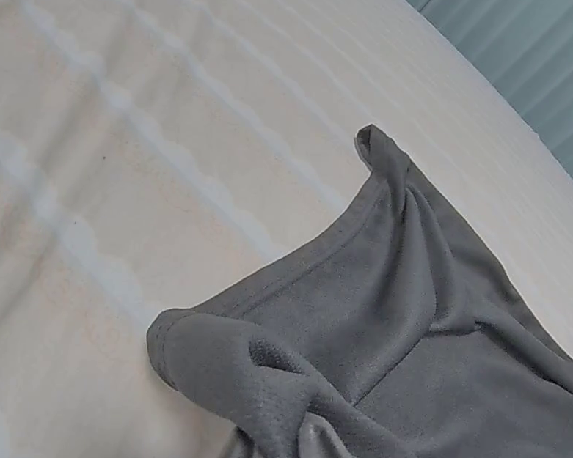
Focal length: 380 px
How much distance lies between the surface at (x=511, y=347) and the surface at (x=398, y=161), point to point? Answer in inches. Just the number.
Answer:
7.1
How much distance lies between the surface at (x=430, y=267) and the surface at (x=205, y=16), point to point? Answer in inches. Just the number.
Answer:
11.1
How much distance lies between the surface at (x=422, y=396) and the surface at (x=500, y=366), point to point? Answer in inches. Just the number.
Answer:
4.2
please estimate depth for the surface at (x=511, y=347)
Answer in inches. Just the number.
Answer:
10.8
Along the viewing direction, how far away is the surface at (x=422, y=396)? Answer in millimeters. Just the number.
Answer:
200
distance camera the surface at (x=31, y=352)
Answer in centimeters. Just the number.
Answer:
11.8
